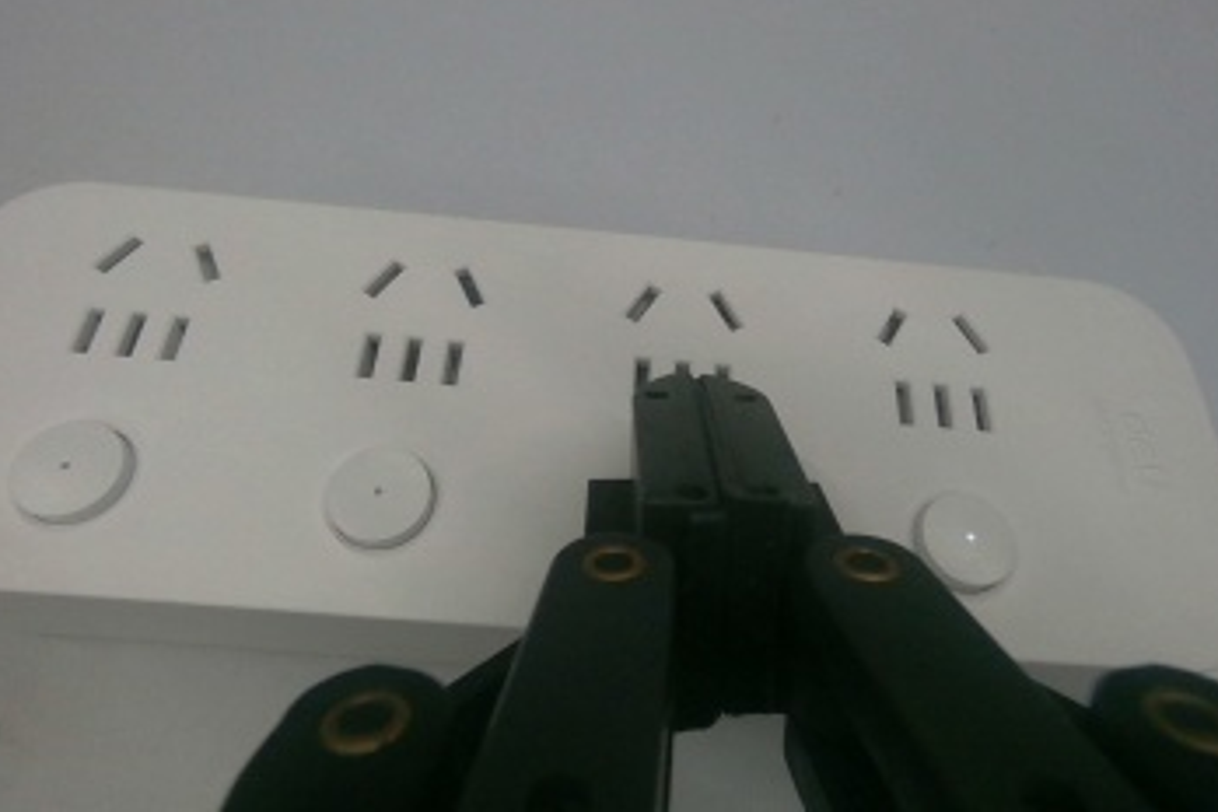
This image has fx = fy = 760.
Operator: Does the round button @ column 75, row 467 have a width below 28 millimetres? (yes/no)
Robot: yes
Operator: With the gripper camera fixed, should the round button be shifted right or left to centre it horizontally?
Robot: right
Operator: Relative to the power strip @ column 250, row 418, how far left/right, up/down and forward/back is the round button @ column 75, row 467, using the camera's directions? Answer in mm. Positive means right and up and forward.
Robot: (-20, -6, -8)
